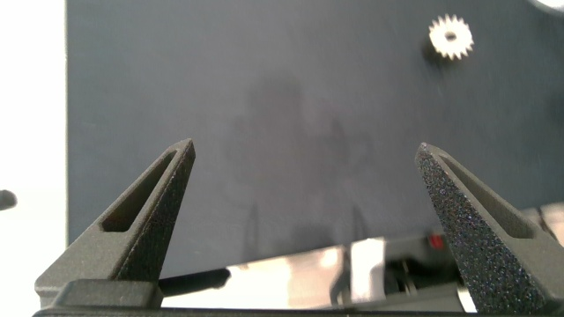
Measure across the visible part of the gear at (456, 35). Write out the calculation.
Real span ≈ 4.3 cm
Edge pixels: (432, 43), (470, 31)
Span in the image = √((470 − 432)² + (43 − 31)²) = 40 px
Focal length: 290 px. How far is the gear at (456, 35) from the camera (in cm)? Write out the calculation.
Distance from the camera = focal length × real span / span in the image = 290 × 4.3 / 40 = 31.2 cm
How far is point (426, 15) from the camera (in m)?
0.335
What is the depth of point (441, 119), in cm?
31.1
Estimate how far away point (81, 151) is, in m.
0.333
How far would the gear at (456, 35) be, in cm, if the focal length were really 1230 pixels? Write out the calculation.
Distance from the camera = focal length × real span / span in the image = 1230 × 4.3 / 40 = 132.2 cm
